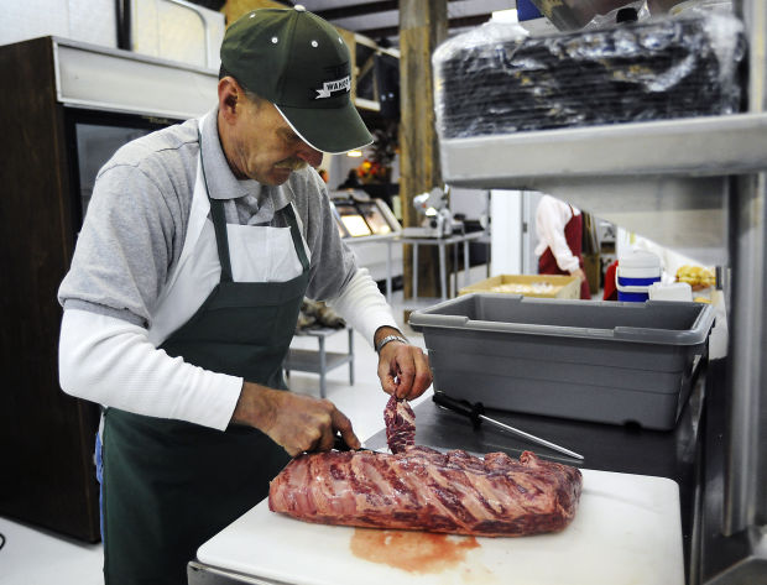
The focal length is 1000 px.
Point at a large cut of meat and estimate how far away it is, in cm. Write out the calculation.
Pixel: (429, 491)
Endpoints: (271, 486), (578, 496)
Apparent span = sqrt((578 - 271)^2 + (496 - 486)^2) = 307 px
True span: about 41.7 cm
Distance = focal length * true span / apparent span = 1000 * 41.7 / 307 = 135.8 cm
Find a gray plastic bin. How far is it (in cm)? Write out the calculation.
Pixel: (568, 355)
Endpoints: (427, 345), (707, 358)
Apparent span = sqrt((707 - 427)^2 + (358 - 345)^2) = 280 px
True span: about 46.6 cm
Distance = focal length * true span / apparent span = 1000 * 46.6 / 280 = 166.4 cm
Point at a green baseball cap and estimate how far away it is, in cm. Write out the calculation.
Pixel: (298, 74)
Endpoints: (245, 15), (361, 146)
Apparent span = sqrt((361 - 245)^2 + (146 - 15)^2) = 175 px
True span: about 26.4 cm
Distance = focal length * true span / apparent span = 1000 * 26.4 / 175 = 150.9 cm
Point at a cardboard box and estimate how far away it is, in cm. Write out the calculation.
Pixel: (528, 286)
Endpoints: (462, 288), (579, 286)
Apparent span = sqrt((579 - 462)^2 + (288 - 286)^2) = 117 px
True span: about 38.5 cm
Distance = focal length * true span / apparent span = 1000 * 38.5 / 117 = 329.1 cm
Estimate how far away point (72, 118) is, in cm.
251.3
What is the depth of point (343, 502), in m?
1.352
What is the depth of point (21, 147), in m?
2.558
